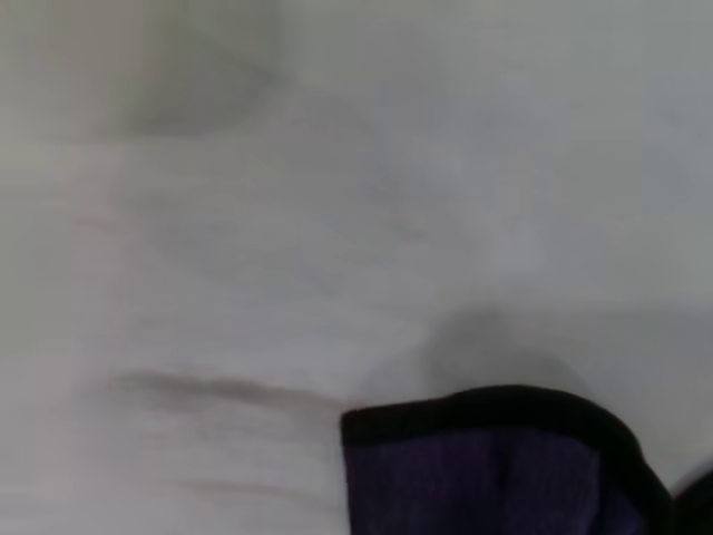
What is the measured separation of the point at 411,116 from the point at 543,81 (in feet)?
0.140

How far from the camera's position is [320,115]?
0.204 m

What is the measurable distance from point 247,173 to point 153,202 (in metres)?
0.029

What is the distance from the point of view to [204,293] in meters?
0.203

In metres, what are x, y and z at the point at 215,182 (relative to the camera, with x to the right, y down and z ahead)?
(-0.044, -0.026, 0.201)

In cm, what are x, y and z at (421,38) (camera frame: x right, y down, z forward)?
(1.7, -6.9, 20.2)

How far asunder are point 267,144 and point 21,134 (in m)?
0.070

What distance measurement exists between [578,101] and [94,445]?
7.20 inches

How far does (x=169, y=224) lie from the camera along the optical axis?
0.201 metres

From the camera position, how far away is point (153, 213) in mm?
200

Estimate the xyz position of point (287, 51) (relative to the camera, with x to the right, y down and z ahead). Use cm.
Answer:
(-2.2, -6.3, 19.7)

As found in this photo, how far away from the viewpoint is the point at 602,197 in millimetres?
211

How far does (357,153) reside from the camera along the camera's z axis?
0.207m

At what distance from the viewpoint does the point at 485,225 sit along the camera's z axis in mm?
209

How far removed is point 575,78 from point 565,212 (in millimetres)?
42

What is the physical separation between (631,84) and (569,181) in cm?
3.3

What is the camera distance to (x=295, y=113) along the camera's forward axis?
0.664 ft

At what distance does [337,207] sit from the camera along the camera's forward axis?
0.206 meters
